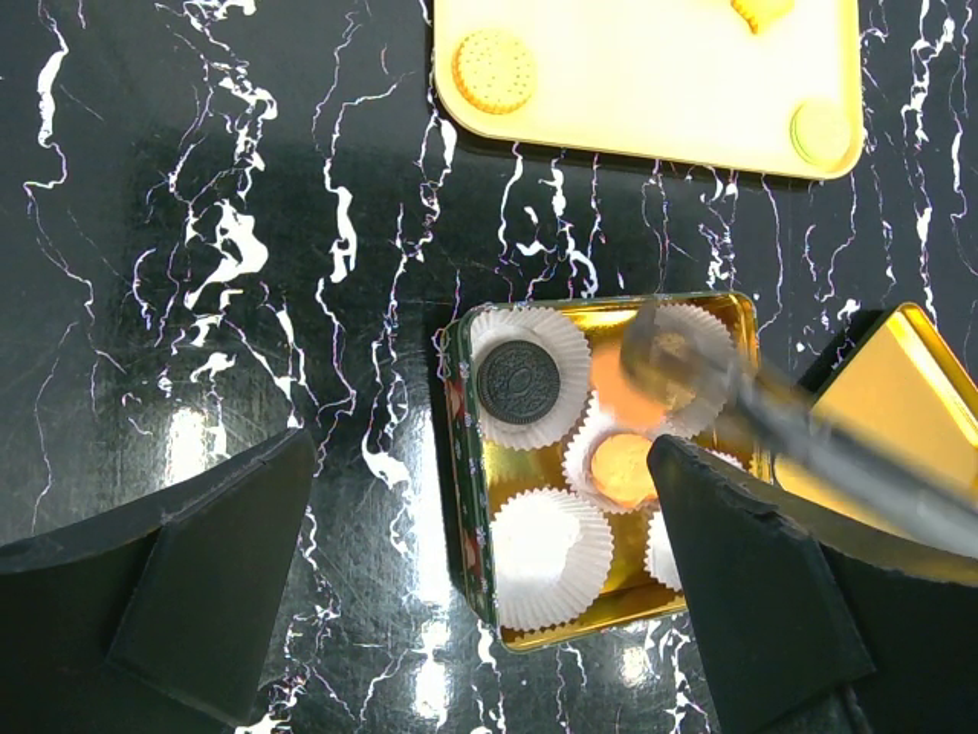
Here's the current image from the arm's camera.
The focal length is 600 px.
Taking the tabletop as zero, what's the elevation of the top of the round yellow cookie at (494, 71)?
0.019m
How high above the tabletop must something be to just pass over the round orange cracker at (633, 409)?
0.027m
